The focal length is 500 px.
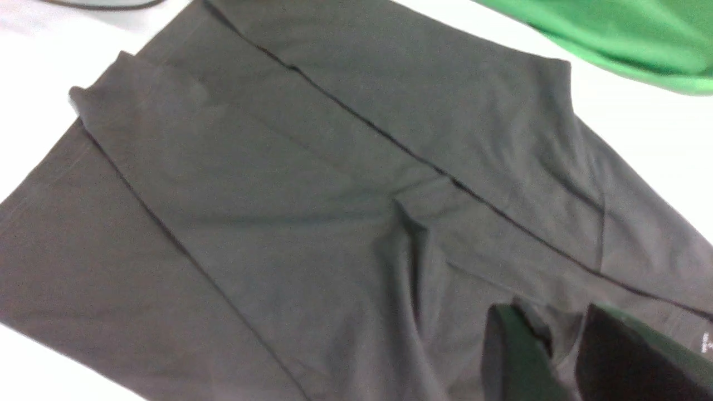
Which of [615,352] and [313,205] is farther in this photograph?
[313,205]

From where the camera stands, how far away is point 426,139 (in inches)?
20.49

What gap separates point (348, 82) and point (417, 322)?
10.56 inches

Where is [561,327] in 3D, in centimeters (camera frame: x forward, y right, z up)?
(43.9, 16.8, -10.2)

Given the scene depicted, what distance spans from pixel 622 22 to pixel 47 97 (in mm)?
629

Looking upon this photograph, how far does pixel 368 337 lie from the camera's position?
16.72 inches

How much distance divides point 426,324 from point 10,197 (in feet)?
1.279

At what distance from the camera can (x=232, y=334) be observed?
0.420m

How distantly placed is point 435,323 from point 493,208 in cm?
13.0

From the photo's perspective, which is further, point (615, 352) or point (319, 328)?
point (319, 328)

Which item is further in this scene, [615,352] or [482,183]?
[482,183]

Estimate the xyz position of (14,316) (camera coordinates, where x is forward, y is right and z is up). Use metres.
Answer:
(0.413, -0.287, -0.087)

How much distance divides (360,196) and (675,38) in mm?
406

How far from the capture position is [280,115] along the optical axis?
0.523m

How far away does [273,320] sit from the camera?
0.427 m

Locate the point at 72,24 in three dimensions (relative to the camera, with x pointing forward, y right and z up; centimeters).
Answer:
(55.9, -32.5, 20.5)

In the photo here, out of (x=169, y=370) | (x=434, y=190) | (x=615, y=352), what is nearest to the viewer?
(x=615, y=352)

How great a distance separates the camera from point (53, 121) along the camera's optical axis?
49.9 centimetres

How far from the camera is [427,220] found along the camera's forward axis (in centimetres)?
47.9

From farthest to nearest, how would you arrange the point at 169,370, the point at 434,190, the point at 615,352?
1. the point at 434,190
2. the point at 169,370
3. the point at 615,352

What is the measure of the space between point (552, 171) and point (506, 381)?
18.47 inches

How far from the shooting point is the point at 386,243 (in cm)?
46.6

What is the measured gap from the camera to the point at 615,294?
1.500ft
